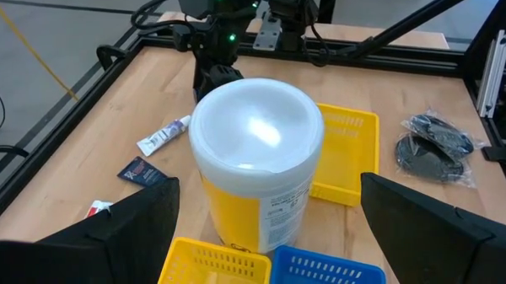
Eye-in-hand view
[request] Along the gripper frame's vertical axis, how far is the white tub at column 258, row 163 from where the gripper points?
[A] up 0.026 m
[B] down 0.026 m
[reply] B
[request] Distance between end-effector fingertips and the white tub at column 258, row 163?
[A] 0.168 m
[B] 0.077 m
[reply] B
